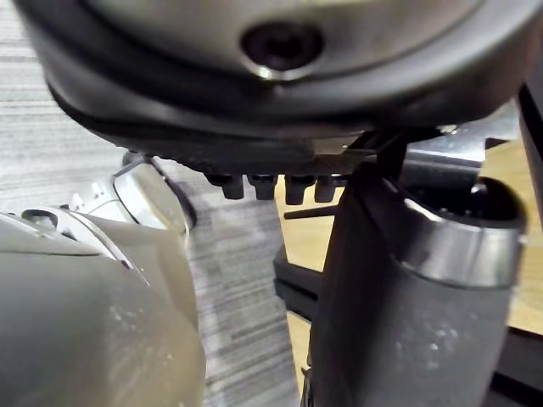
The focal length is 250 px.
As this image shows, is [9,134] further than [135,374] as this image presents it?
Yes

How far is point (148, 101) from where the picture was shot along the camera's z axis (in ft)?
0.154

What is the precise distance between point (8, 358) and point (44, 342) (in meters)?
0.013

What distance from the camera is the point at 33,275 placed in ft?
0.328

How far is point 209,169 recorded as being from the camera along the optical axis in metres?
0.084

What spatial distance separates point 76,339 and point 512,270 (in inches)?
5.36

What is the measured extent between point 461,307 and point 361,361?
22 millimetres

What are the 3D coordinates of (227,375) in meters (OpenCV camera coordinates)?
(-0.140, 0.400, 0.641)

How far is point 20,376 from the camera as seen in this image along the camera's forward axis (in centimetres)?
7.2

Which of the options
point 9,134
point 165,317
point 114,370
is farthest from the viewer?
point 9,134

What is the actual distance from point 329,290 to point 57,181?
0.626 m

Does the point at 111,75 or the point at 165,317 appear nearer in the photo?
the point at 111,75

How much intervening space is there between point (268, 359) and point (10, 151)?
728mm

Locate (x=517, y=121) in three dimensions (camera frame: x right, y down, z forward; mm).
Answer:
(49, -20, 52)

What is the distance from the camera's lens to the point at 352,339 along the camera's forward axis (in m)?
0.054

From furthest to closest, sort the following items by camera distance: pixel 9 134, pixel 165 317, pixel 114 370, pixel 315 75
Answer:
1. pixel 9 134
2. pixel 165 317
3. pixel 114 370
4. pixel 315 75

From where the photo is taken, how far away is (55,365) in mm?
84

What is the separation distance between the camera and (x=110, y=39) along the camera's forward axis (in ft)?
0.127

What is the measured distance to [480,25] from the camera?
0.121ft

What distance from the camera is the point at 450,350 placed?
4.5 centimetres

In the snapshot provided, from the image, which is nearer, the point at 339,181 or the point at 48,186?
the point at 339,181

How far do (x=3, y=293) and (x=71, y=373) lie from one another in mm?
36

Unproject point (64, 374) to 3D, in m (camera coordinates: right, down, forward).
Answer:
(-0.075, 0.054, 0.086)
